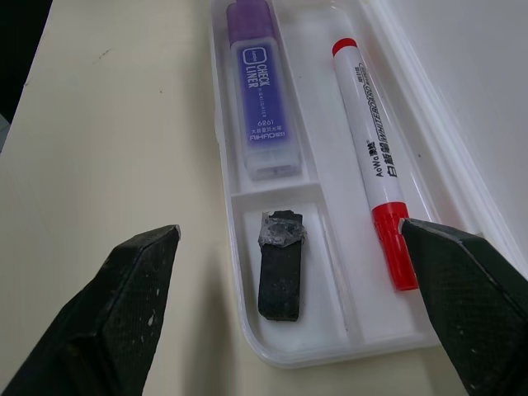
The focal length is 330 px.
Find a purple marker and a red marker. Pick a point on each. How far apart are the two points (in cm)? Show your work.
Purple marker: pixel (270, 148), depth: about 14.1 cm
Red marker: pixel (374, 157), depth: about 13.7 cm
Gap in the image plane: about 4.4 cm
Depth gap = 14.1 - 13.7 = 0.4 cm
Total distance = sqrt(gap in the image plane^2 + depth gap^2) = sqrt(4.4^2 + 0.4^2) = 4.4 cm
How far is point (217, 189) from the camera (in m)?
0.15
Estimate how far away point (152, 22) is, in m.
0.21
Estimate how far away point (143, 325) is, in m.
0.07
